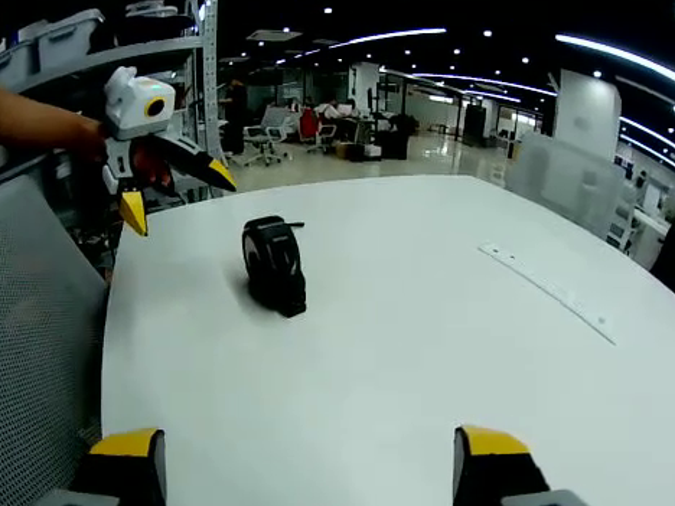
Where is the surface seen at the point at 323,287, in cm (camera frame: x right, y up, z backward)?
(-1.6, -4.2, -36.5)

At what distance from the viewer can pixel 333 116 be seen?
5146 millimetres

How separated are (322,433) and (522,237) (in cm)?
59.7

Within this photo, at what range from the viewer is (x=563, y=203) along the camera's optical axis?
88.1 cm

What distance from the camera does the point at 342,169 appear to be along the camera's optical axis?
4.287 meters

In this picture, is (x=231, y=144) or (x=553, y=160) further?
(x=231, y=144)

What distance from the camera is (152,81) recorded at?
0.833 ft

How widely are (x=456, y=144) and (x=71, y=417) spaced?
21.571 feet

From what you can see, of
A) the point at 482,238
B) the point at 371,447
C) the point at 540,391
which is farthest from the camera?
the point at 482,238

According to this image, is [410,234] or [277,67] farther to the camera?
[277,67]

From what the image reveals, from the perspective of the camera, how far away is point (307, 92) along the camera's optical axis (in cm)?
591.0

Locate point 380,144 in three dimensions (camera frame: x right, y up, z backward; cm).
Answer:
(74.3, 186.0, -497.9)

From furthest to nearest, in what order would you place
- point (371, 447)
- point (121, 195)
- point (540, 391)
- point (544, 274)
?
point (544, 274) → point (121, 195) → point (540, 391) → point (371, 447)

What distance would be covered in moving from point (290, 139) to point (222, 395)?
5.869 metres

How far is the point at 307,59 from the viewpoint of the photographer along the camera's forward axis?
562.4 cm

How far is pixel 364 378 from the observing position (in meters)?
0.248

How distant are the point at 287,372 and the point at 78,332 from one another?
0.249 meters

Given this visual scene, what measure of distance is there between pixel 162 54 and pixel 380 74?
6.087m

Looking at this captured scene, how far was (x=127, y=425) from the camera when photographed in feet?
0.564

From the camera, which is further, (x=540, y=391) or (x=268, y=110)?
(x=268, y=110)

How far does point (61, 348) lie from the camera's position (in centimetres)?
19.9

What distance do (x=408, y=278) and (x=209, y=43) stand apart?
1.021 metres

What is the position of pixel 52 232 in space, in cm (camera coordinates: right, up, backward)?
(-33.6, 3.8, -24.6)
